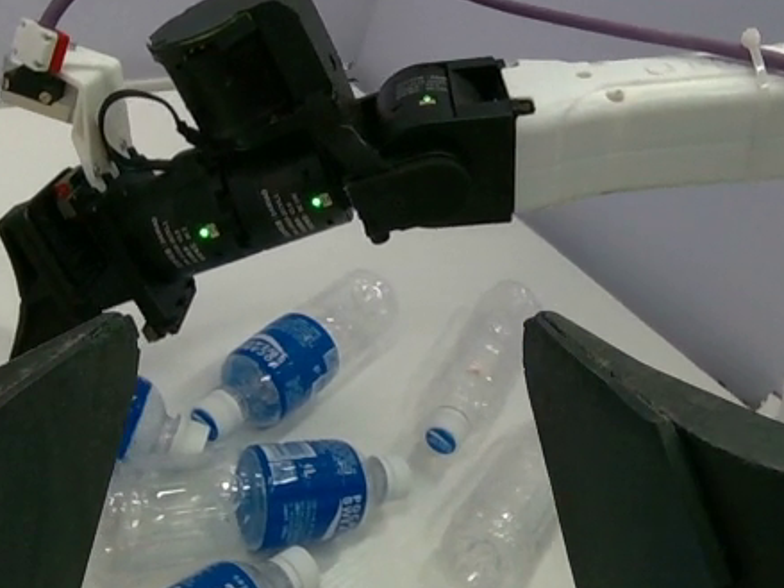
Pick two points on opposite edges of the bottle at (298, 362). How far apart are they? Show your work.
Physical span ≈ 6.4 cm
Opposite edges: (272, 321), (319, 394)
Span in pixels = sqrt((319 - 272)^2 + (394 - 321)^2) = 87 px
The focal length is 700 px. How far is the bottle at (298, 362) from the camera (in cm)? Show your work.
Distance from the camera = focal length * physical span / span in pixels = 700 * 6.4 / 87 = 51.5 cm
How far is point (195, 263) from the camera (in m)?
0.349
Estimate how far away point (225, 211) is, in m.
0.332
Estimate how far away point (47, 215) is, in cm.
31.2
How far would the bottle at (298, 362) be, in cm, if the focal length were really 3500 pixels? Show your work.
Distance from the camera = focal length * physical span / span in pixels = 3500 * 6.4 / 87 = 257.5 cm
